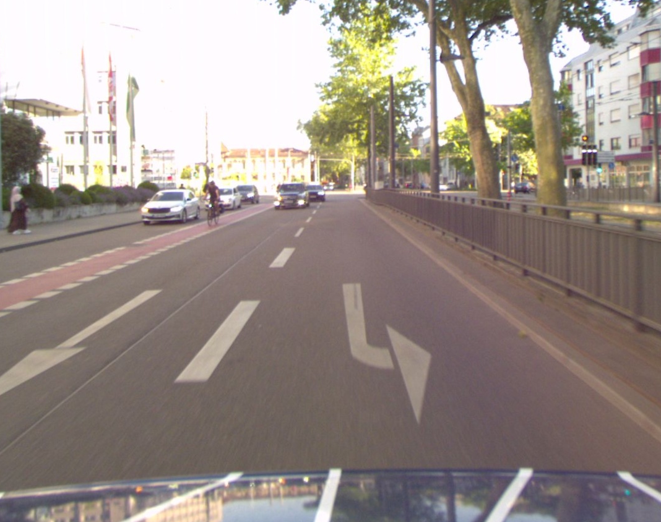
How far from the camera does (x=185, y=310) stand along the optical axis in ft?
25.5

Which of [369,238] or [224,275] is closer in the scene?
[224,275]

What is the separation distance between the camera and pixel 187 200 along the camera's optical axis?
24525 millimetres

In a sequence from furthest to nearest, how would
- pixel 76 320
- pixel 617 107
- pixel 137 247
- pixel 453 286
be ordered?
pixel 617 107, pixel 137 247, pixel 453 286, pixel 76 320

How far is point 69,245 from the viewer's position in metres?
16.9

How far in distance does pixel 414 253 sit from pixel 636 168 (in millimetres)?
47656

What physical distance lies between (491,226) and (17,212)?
15.6 metres

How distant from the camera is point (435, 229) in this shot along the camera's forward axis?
557 inches

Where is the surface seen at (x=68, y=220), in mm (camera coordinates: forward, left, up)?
(24632, 11376, 1842)

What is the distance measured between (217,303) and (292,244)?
23.5 ft

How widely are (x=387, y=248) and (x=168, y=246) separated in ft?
20.7

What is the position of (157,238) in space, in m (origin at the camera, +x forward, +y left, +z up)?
(18.29, 5.54, 0.80)

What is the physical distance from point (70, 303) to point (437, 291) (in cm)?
547

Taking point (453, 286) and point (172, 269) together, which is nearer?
point (453, 286)

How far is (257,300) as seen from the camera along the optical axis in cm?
823

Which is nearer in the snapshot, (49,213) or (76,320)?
(76,320)

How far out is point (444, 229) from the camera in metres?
13.0

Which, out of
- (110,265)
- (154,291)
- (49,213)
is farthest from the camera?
(49,213)

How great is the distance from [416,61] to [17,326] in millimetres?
37895

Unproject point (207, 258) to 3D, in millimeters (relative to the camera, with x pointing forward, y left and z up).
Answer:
(12978, 2789, 99)

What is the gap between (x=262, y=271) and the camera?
1080 centimetres

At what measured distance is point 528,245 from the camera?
718cm

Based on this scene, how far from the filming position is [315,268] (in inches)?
433
